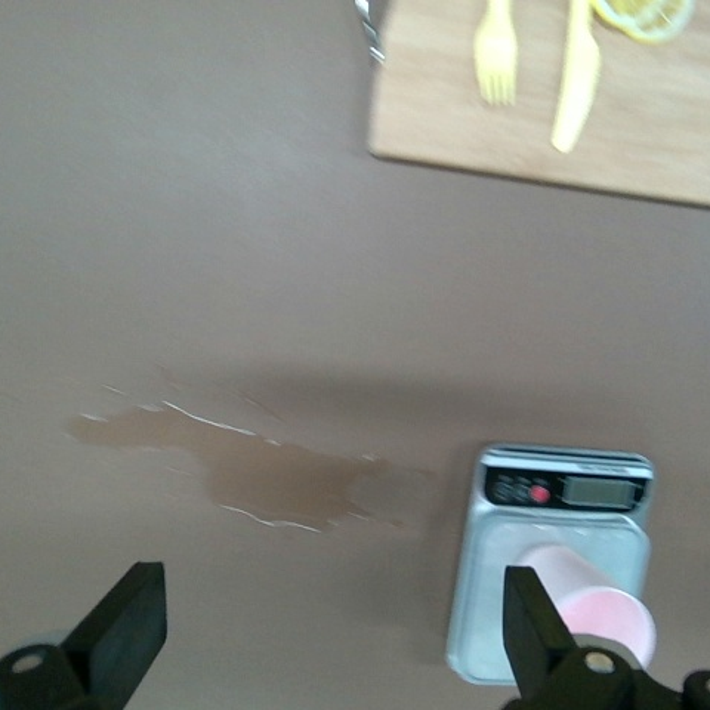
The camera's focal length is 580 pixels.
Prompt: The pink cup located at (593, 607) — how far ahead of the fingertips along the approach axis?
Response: ~18.7 centimeters

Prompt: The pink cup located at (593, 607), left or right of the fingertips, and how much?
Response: Right by 15.0 centimeters

